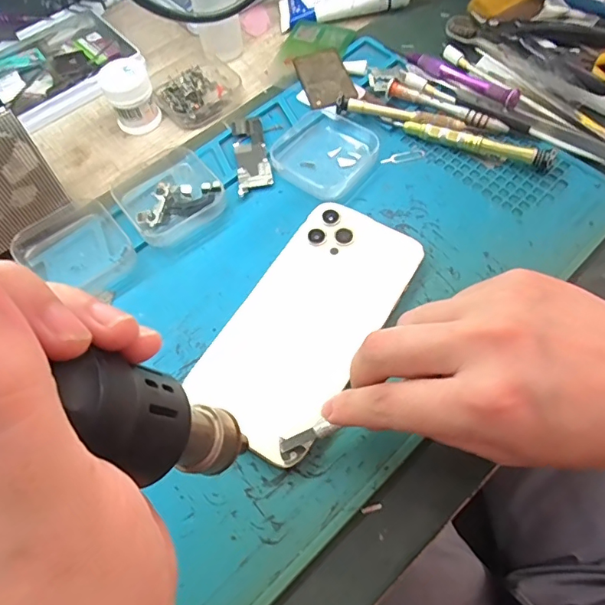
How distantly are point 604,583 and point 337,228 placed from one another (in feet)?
1.246

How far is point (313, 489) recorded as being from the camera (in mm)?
246

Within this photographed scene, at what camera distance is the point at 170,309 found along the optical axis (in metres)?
0.299

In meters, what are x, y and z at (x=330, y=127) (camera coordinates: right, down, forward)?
(0.021, -0.130, 0.359)

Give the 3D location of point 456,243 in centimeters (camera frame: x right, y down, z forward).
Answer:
(9.9, -3.8, 31.2)

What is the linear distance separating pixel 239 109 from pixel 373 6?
0.155 meters

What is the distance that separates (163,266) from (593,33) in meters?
0.377

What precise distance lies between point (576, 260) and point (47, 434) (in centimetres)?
30.7

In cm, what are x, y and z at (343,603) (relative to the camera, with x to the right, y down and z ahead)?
(1.9, 13.8, 22.2)

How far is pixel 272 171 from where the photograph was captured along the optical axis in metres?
0.340

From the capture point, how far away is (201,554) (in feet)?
0.770

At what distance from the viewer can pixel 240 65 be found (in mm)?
413

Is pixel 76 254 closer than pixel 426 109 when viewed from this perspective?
Yes

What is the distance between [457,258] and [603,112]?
6.80 inches

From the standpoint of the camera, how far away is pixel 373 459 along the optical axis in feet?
0.822

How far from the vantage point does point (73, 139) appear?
1.243 feet

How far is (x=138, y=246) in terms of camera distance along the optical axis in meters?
0.314

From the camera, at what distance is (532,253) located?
0.306 metres

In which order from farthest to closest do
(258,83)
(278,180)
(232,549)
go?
(258,83)
(278,180)
(232,549)

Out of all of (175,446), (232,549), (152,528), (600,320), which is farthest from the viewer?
(232,549)

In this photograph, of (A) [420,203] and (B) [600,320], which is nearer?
(B) [600,320]

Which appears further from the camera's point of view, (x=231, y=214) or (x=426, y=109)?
(x=426, y=109)

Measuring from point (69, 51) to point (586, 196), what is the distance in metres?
0.429
